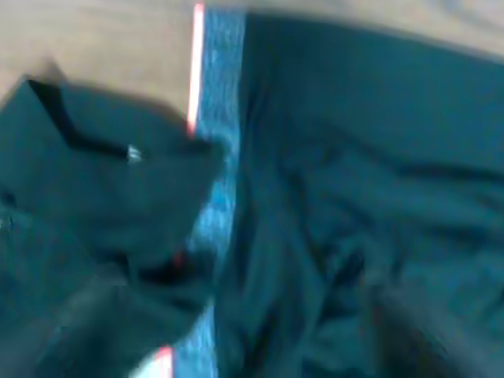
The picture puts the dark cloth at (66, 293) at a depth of 27.0 centimetres.
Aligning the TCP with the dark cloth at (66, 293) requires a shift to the left.
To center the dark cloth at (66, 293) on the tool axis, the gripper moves 11.5 centimetres to the left and 13.2 centimetres down.
